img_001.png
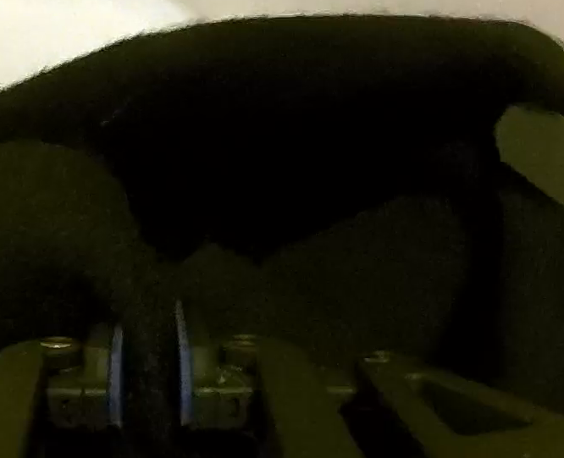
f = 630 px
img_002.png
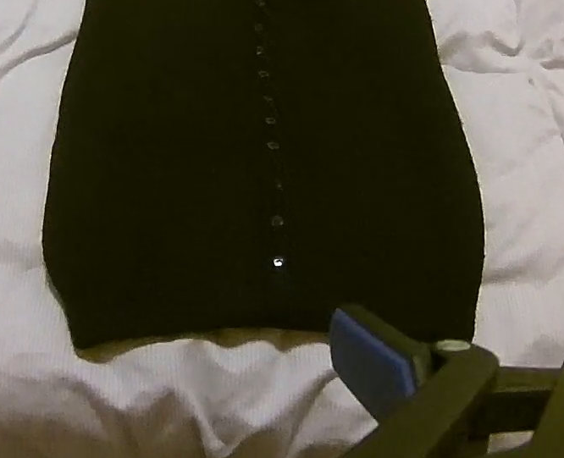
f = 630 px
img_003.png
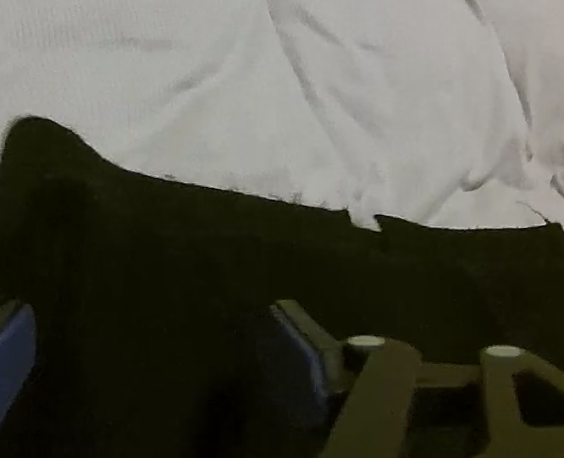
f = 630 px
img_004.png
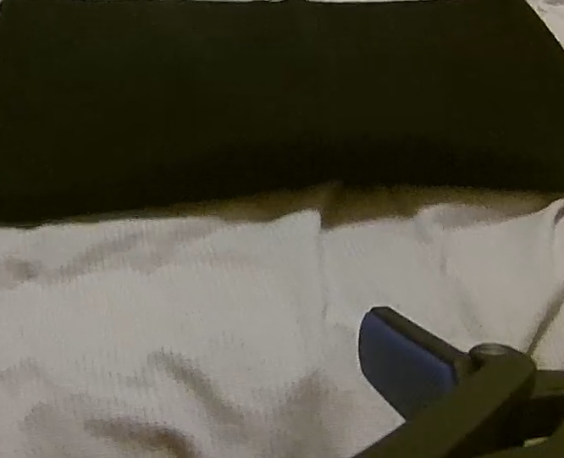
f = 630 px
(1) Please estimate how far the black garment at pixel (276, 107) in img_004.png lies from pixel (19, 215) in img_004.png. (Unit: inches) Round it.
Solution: Looks like 6 inches.
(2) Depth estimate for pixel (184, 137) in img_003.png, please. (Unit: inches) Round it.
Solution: About 12 inches from the camera.
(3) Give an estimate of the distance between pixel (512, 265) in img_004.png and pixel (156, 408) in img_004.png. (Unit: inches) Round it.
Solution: Around 8 inches.
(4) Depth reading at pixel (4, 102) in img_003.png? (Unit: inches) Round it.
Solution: 9 inches from the camera.
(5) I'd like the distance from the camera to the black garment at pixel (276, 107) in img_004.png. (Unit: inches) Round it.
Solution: Depth: 15 inches.
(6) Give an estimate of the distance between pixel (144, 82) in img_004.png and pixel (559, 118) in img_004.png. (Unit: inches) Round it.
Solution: Estimated: 11 inches.
